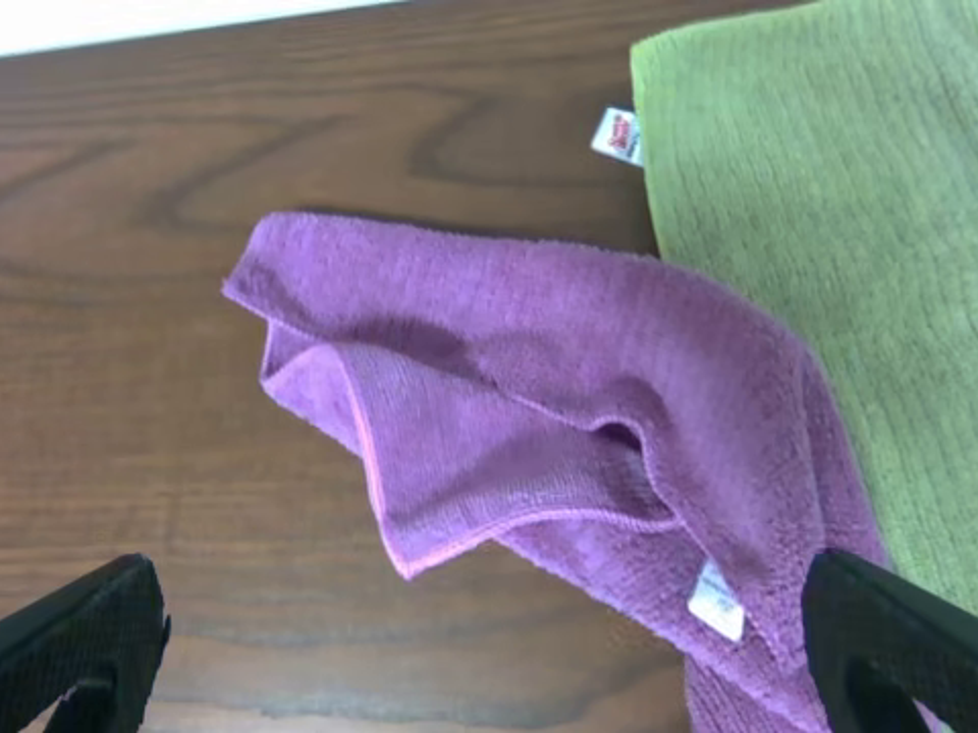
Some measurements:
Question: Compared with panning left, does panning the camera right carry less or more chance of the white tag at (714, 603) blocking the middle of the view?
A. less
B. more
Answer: B. more

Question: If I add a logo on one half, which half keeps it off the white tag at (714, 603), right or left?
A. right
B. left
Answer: B. left

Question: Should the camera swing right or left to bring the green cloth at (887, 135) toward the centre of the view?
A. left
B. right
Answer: B. right

